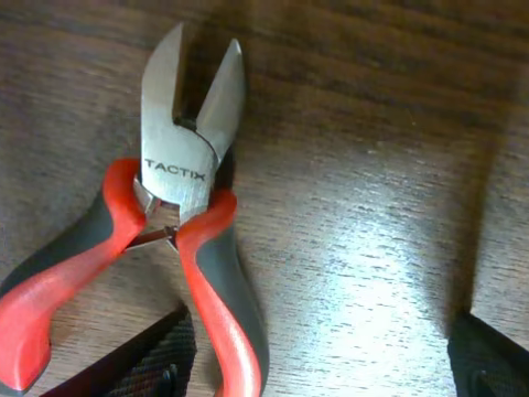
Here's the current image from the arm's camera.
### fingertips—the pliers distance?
roughly 5.7 cm

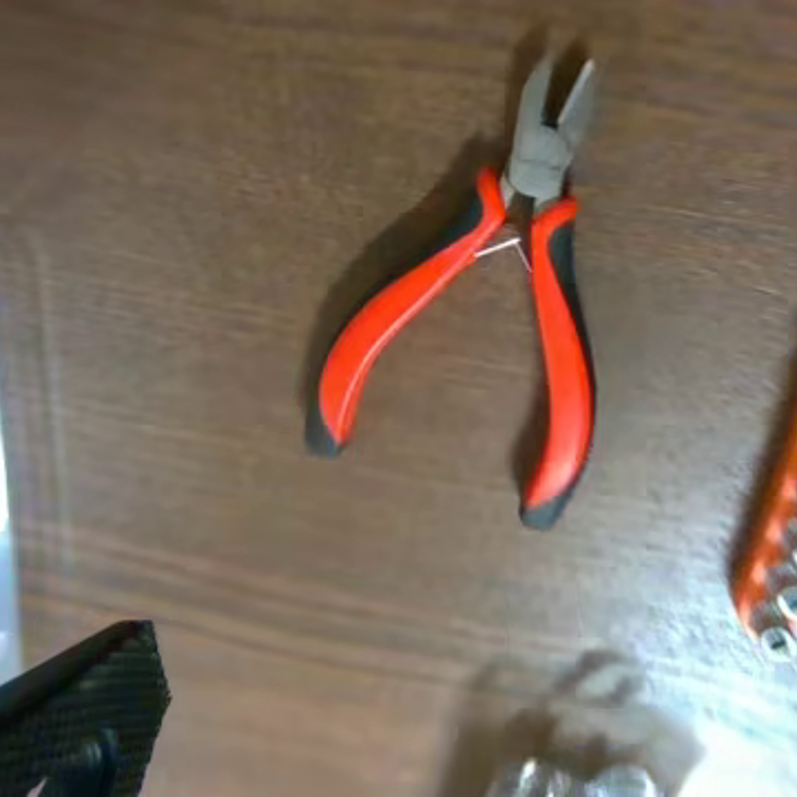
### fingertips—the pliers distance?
roughly 10.9 cm

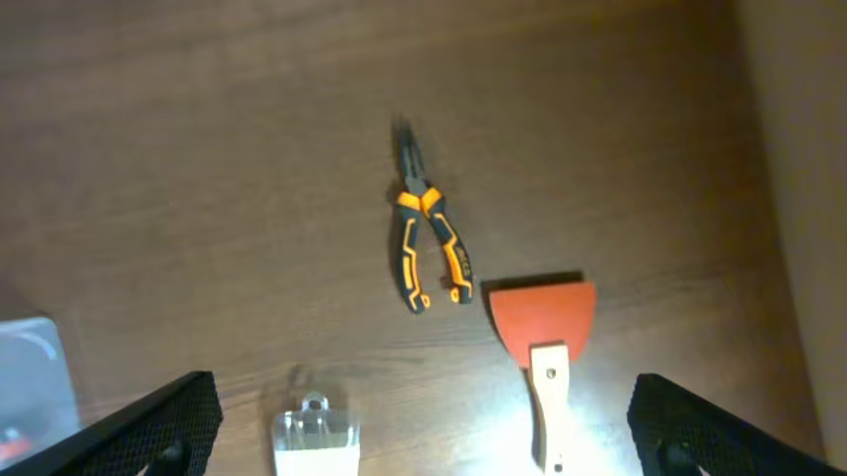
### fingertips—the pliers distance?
roughly 27.9 cm

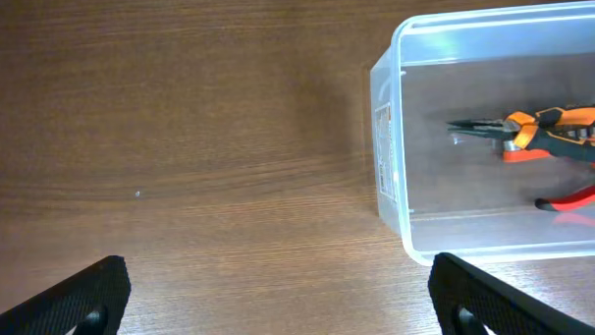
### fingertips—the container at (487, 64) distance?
roughly 34.2 cm

